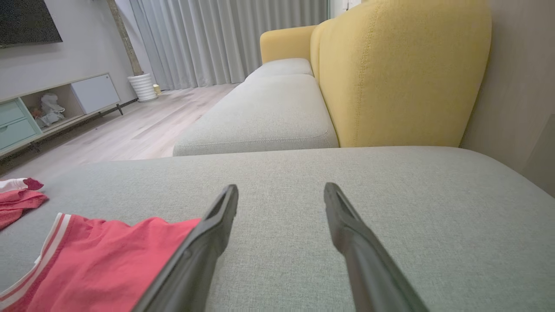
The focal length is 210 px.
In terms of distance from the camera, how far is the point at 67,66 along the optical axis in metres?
2.29

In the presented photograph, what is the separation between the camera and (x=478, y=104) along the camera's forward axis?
50.6cm

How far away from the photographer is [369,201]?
12.30 inches

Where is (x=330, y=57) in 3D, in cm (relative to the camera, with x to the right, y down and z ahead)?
(22.4, -48.8, 89.5)

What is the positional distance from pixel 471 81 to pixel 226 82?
3788 mm

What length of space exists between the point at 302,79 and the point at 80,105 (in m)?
2.31

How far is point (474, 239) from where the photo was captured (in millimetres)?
244

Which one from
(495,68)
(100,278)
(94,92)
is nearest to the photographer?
(100,278)

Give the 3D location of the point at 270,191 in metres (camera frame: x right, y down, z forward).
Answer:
(-0.011, 0.030, 0.352)

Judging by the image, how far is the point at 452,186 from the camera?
328 millimetres

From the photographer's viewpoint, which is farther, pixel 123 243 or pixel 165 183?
pixel 165 183

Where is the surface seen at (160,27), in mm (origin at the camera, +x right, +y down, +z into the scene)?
(-1904, -2360, 3375)

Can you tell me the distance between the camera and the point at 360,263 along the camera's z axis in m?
0.07

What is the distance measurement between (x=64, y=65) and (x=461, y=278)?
11.603ft

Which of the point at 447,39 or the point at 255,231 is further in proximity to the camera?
the point at 447,39

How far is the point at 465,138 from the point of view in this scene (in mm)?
558

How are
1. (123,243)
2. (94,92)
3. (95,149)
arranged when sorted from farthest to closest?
1. (94,92)
2. (95,149)
3. (123,243)

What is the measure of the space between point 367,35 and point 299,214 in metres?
0.44

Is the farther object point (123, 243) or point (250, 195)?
point (250, 195)

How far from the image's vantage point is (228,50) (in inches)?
136.19

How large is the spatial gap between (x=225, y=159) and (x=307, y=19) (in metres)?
3.55

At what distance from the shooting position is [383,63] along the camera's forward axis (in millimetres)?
477

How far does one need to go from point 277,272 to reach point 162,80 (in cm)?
451.4
